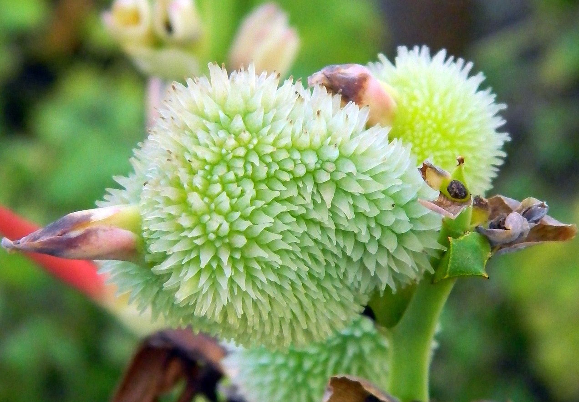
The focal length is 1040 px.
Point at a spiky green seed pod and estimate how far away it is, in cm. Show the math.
Location: (271, 211)
Edge pixels: (109, 197), (438, 225)
Size in the image = √((438 − 109)² + (225 − 197)²) = 330 px
Actual size ≈ 3.0 cm
Depth = focal length × actual size ÷ size in the image = 1040 × 3.0 ÷ 330 = 9.5 cm
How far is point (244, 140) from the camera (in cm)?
9.3
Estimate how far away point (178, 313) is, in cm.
10.0
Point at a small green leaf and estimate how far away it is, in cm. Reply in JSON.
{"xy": [464, 257], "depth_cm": 9.5}
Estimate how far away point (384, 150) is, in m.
0.095
